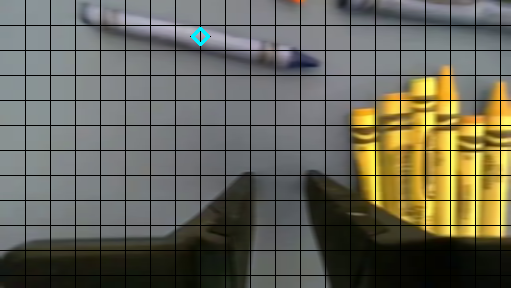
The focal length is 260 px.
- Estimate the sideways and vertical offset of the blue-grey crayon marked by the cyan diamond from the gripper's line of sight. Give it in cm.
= left 3.2, up 5.9
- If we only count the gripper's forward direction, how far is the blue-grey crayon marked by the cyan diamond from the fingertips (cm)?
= 1.0
